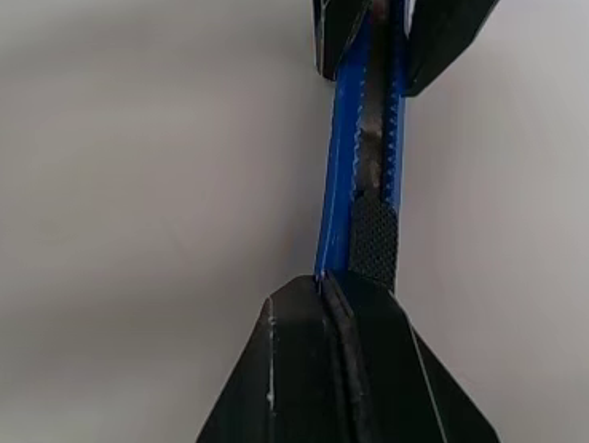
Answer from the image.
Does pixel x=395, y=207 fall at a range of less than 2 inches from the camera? No
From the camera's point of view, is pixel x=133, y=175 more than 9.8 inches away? No
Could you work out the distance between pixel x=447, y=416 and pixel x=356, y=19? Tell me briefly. Around 3.0 inches, point to point.
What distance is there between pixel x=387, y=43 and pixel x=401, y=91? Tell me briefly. ~0.5 inches
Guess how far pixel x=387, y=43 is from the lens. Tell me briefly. About 5.0 inches from the camera.
